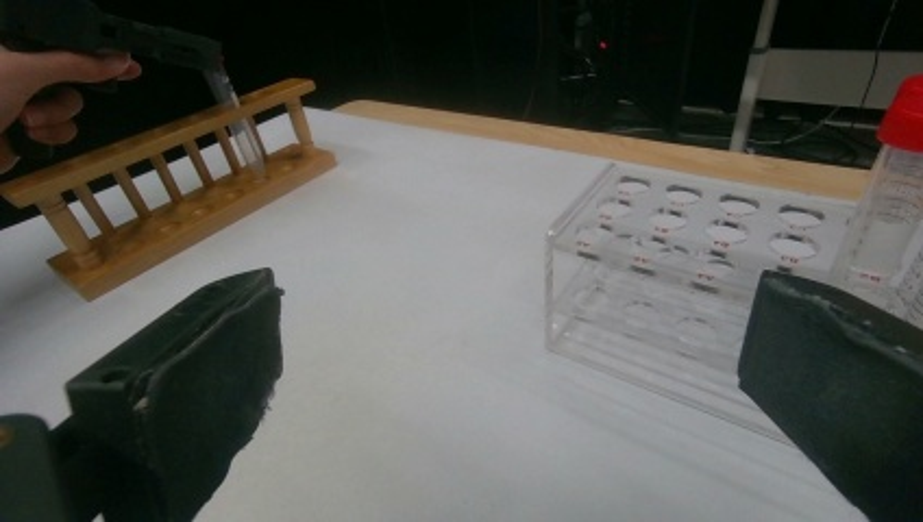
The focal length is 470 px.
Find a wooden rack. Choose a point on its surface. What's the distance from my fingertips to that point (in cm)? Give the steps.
Where the fingertips would meet: at (498, 287), depth ≈ 11.2 cm
Wooden rack: at (107, 257), depth ≈ 35.5 cm
Ahead = object depth - fingertip depth = 35.5 - 11.2 = 24.3 cm
Right of the fingertips ≈ -27.6 cm
Down from the fingertips ≈ -0.8 cm
Straight-line distance = √(ahead² + right² + down²) = √(24.3² + (-27.6)² + (-0.8)²) = 36.8 cm
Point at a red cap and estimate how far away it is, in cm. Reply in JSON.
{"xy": [902, 125], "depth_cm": 14.2}
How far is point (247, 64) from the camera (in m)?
1.264
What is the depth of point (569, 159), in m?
0.427
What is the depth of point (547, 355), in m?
0.247
